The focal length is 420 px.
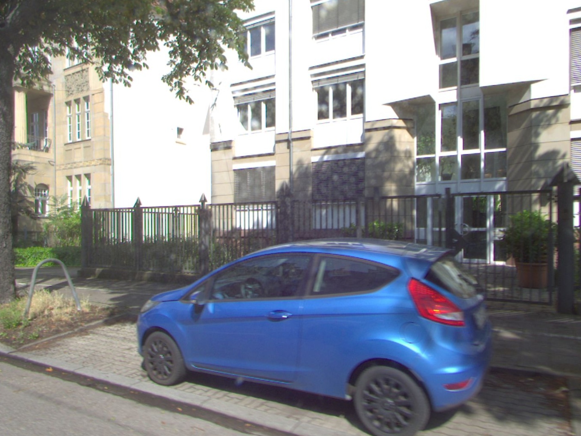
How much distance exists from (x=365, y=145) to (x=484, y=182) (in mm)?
4056

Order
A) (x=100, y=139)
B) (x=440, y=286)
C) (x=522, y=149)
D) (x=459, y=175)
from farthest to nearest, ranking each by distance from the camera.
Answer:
(x=100, y=139)
(x=459, y=175)
(x=522, y=149)
(x=440, y=286)

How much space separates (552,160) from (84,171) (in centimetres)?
2189

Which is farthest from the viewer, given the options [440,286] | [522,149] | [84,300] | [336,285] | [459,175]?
[459,175]

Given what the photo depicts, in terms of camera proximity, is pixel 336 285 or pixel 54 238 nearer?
pixel 336 285

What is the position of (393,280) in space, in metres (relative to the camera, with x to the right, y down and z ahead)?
(0.85, 0.49, 3.39)

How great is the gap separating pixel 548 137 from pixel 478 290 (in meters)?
10.4

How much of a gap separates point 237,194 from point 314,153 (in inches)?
155

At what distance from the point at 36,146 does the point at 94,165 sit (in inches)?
160

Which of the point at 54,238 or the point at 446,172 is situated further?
the point at 54,238

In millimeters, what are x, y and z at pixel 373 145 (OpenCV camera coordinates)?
(2910, -2431, 14527)

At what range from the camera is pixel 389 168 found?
14182mm

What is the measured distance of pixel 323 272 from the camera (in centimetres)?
366

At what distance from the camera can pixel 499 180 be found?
42.5 ft

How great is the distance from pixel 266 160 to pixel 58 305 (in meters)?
10.3

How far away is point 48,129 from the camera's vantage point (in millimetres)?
25698

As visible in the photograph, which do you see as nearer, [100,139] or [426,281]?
[426,281]

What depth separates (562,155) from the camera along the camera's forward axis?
11.6 meters

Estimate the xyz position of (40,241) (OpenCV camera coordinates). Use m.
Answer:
(-12.26, 1.12, 20.87)

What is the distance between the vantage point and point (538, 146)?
1189 cm

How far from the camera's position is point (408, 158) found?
1429cm

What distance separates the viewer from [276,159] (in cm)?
1664

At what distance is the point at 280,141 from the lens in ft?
54.2
